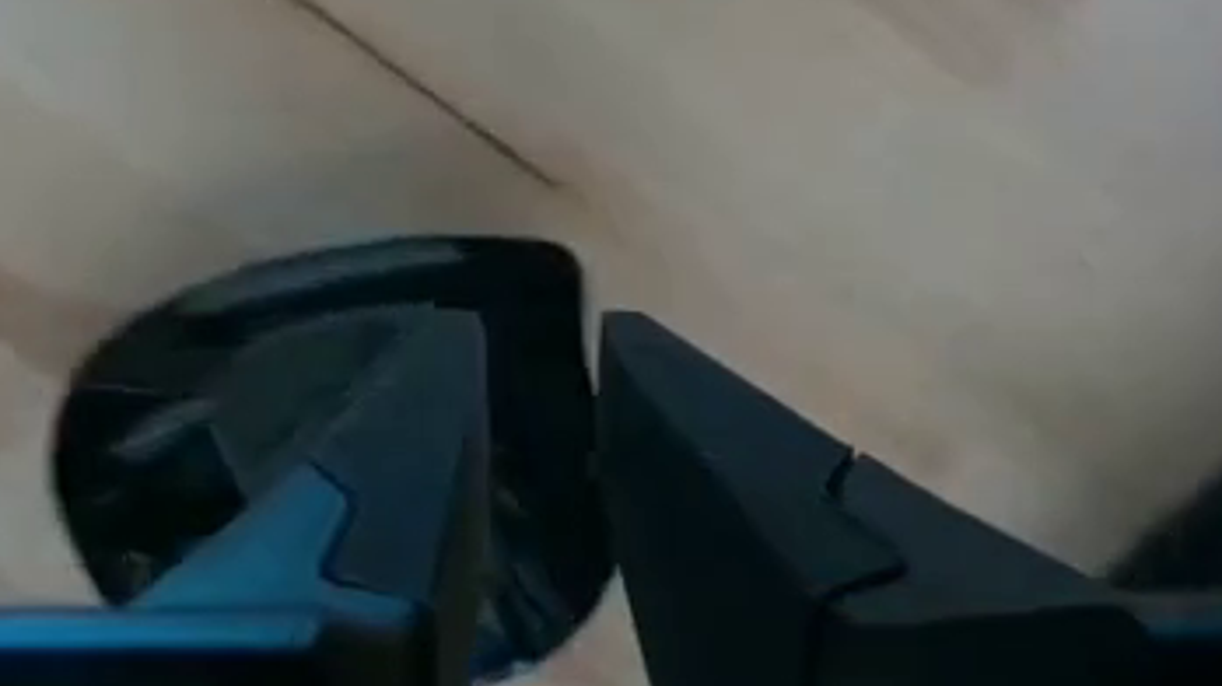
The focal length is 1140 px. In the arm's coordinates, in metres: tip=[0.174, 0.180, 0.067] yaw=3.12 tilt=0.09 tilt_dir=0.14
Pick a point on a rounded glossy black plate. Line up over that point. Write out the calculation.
Rounded glossy black plate: at (218, 428)
Where the gripper would land: (570, 117)
Offset right in the picture ≈ -0.053 m
Offset up in the picture ≈ -0.045 m
Picture right, in the arm's axes = (cos(yaw), sin(yaw)) = (cos(3.12), sin(3.12)) = (-1.000, 0.022)
Picture up, in the arm's axes = (-sin(yaw), cos(yaw)) = (-0.022, -1.000)
Move = offset right · picture right + offset up · picture up = -0.053 · (-1.000, 0.022) + (-0.045) · (-0.022, -1.000) = (0.054, 0.044) m
Goal = tip + move = (0.174, 0.180) + (0.054, 0.044) = (0.228, 0.224) m
Distance to move = √(0.054² + 0.044²) = 0.070 m
Lined up to begin with (within 0.02 m)? 0.070 ≥ 0.02, so no
